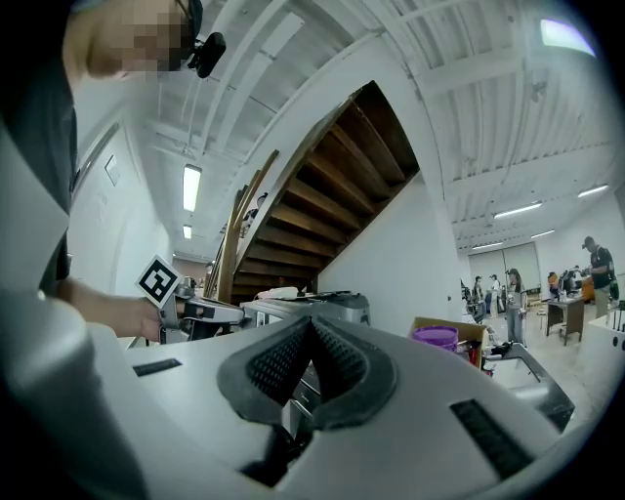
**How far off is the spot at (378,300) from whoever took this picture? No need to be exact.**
60in

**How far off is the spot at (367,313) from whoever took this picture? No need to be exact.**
54in

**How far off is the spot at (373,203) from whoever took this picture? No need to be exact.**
68in

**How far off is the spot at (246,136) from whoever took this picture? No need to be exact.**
47in

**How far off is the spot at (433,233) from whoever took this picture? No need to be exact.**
52in

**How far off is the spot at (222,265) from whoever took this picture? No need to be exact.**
59in

